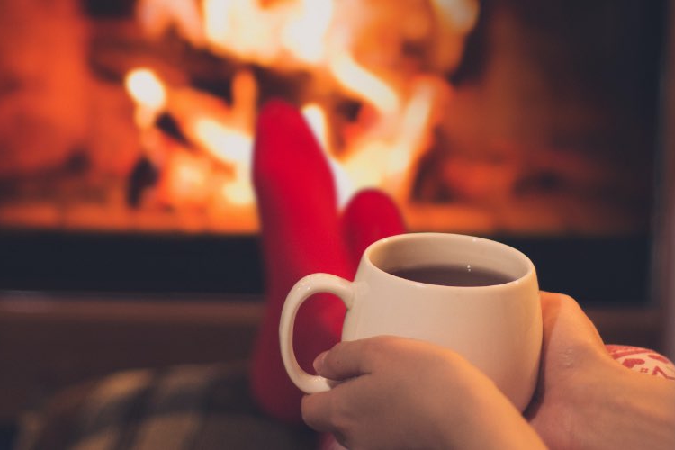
Could you tell me the width of the mug handle? Use inches. Leave out the unit. 1.4
Figure out the length of the white ceramic mug. Use inches. Leave out the unit. 4.6
I'd like the real length of the mug handle, please. Use inches. Leave out the unit. 2.1
Give an estimate of the overall length of the red sock at (292, 251). Use inches. Leave out the unit. 10.1
